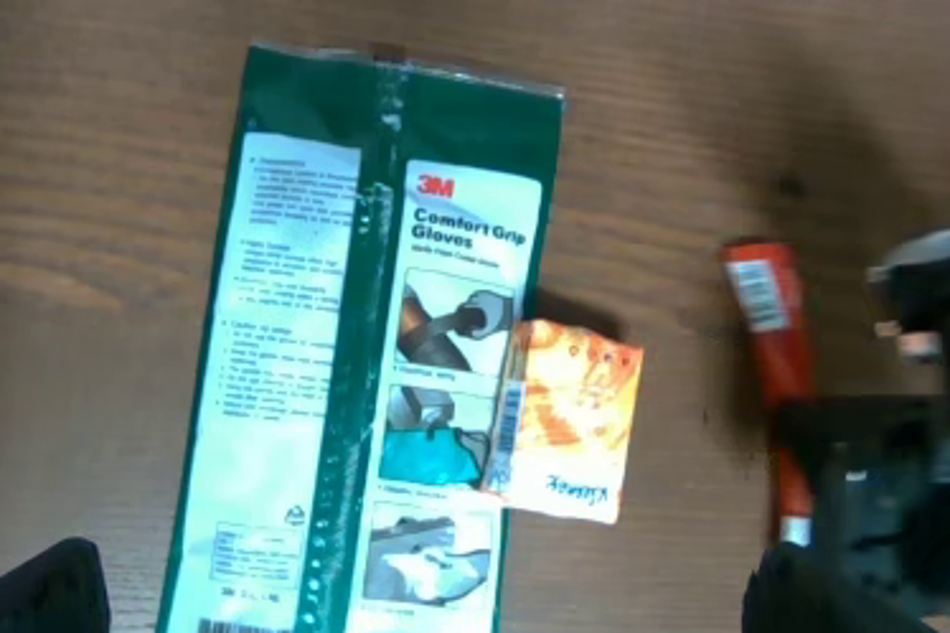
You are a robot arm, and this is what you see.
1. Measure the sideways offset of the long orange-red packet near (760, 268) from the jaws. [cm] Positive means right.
15.4
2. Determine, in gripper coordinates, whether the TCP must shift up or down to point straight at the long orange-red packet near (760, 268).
down
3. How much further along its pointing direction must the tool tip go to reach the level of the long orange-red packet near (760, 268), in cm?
27.0
